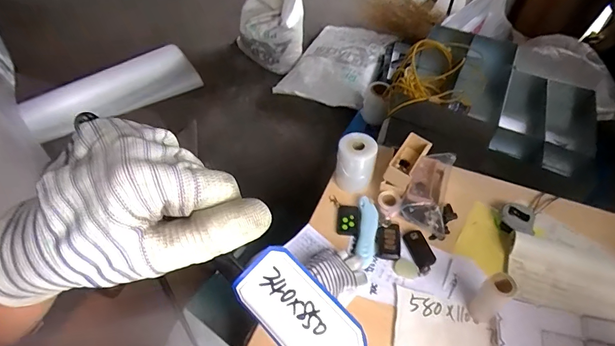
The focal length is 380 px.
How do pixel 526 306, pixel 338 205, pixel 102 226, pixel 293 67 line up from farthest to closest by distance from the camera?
pixel 293 67, pixel 338 205, pixel 526 306, pixel 102 226

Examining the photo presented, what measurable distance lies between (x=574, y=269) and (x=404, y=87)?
827 millimetres

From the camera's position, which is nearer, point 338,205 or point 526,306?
point 526,306

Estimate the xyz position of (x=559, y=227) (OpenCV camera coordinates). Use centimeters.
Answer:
(48.0, 10.4, 70.1)

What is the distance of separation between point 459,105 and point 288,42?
0.841m

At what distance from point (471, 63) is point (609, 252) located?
98.2 centimetres

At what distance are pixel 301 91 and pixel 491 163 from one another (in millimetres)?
923

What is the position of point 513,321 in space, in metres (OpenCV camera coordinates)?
(0.325, 0.233, 0.588)

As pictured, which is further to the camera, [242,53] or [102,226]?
[242,53]

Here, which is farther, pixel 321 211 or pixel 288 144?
pixel 288 144

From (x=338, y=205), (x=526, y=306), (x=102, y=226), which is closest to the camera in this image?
(x=102, y=226)

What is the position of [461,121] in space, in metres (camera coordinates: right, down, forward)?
(0.546, -0.182, 1.317)

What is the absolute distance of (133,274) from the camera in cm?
18.0

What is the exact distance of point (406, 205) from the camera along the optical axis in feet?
2.263

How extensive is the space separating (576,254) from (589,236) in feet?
0.203

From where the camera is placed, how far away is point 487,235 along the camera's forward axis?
0.697 meters

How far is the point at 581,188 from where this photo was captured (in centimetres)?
131.5

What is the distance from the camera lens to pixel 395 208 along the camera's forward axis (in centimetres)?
70.3

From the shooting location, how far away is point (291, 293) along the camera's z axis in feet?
0.608

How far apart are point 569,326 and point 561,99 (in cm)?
125.1

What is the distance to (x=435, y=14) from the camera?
7.276 ft

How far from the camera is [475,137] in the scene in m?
1.313

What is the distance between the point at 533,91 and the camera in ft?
5.070
